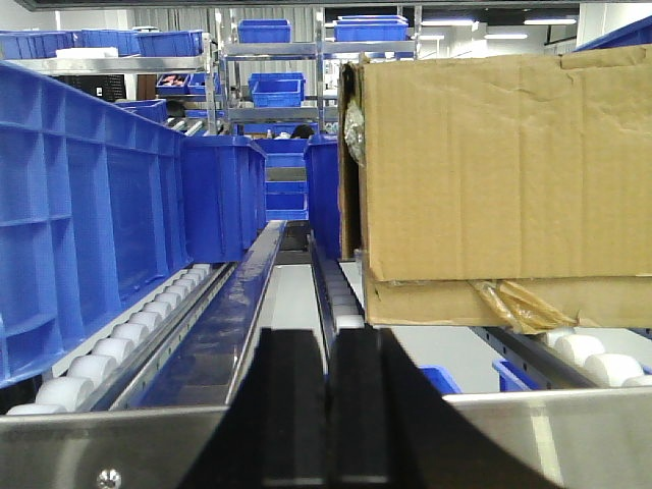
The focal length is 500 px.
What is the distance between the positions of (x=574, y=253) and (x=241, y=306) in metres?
0.235

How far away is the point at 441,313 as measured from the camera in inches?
14.57

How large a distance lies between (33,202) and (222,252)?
0.413m

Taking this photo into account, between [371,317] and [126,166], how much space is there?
238mm

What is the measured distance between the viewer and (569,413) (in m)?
0.199

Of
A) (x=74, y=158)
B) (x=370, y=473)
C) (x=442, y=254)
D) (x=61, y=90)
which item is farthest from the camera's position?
(x=442, y=254)

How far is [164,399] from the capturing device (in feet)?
0.786

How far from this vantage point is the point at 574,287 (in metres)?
0.360

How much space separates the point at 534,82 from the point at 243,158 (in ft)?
1.450

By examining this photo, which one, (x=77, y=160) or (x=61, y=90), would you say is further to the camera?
(x=77, y=160)

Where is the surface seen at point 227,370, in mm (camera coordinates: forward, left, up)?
(251, 49, -70)

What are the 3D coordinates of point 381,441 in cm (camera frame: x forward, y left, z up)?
(7.6, -0.8, -3.2)

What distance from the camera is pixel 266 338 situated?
10.5 centimetres

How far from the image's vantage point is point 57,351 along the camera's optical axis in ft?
0.938

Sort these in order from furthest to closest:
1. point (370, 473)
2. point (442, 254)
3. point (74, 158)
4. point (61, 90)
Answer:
point (442, 254) > point (74, 158) > point (61, 90) > point (370, 473)

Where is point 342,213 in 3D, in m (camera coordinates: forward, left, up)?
(0.380, -0.013, 0.013)

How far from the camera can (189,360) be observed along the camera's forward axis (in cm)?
26.5

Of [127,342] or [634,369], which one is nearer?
[634,369]

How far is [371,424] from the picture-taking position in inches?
3.14

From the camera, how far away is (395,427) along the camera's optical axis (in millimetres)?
79

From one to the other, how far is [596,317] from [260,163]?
0.671m

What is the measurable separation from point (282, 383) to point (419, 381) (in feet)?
0.080

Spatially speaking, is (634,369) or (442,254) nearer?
(634,369)
